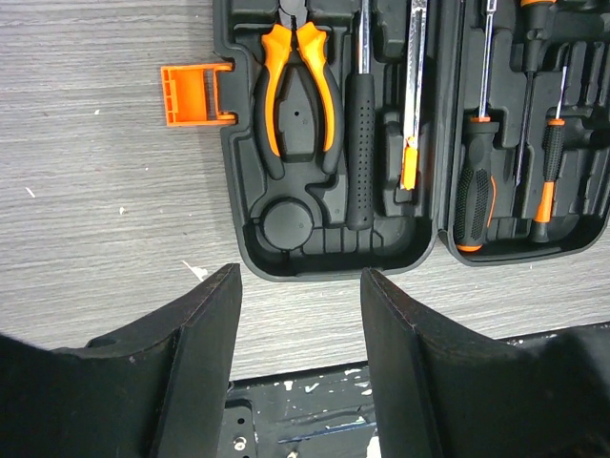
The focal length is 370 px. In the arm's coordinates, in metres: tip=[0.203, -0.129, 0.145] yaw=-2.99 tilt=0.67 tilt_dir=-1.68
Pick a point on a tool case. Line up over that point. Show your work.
Tool case: pixel (289, 218)
Where the gripper would land: (267, 216)
Gap right in the image ≈ 0.015 m
Gap up in the image ≈ -0.002 m
Image right, in the arm's axes = (cos(yaw), sin(yaw)) = (cos(-2.99), sin(-2.99)) = (-0.989, -0.151)
Image up, in the arm's axes = (-sin(yaw), cos(yaw)) = (0.151, -0.989)
Move = gap right · image right + gap up · image up = 0.015 · (-0.989, -0.151) + (-0.002) · (0.151, -0.989) = (-0.015, 0.000) m
Goal = tip + move = (0.203, -0.129) + (-0.015, 0.000) = (0.188, -0.129) m
Length of the move = √((-0.015)² + 0.000²) = 0.015 m
Lined up before the move (within 0.02 m)? 0.015 < 0.02, so yes
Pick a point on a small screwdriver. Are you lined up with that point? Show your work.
Small screwdriver: pixel (554, 134)
Where the gripper would land: (267, 216)
Gap right in the image ≈ 0.210 m
Gap up in the image ≈ 0.058 m
Image right, in the arm's axes = (cos(yaw), sin(yaw)) = (cos(-2.99), sin(-2.99)) = (-0.989, -0.151)
Image up, in the arm's axes = (-sin(yaw), cos(yaw)) = (0.151, -0.989)
Move = gap right · image right + gap up · image up = 0.210 · (-0.989, -0.151) + 0.058 · (0.151, -0.989) = (-0.199, -0.089) m
Goal = tip + move = (0.203, -0.129) + (-0.199, -0.089) = (0.004, -0.218) m
Length of the move = √((-0.199)² + (-0.089)²) = 0.218 m
Lined up (within 0.02 m)? 0.218 ≥ 0.02, so no
